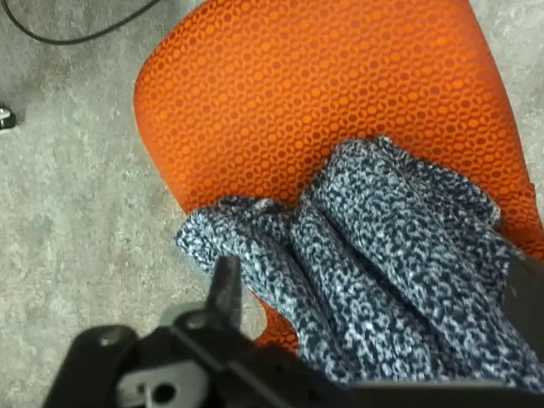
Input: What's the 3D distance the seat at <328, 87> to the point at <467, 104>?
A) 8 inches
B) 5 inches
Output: A)
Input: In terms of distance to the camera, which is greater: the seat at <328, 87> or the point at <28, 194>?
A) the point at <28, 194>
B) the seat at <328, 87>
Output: A)
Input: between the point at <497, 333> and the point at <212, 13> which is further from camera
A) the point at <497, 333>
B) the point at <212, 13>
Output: B)
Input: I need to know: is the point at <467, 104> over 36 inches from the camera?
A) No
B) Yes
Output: A)
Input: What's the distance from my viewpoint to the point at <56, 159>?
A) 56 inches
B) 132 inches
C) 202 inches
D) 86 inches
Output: A)
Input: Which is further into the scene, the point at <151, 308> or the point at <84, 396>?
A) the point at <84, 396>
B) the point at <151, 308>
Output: B)
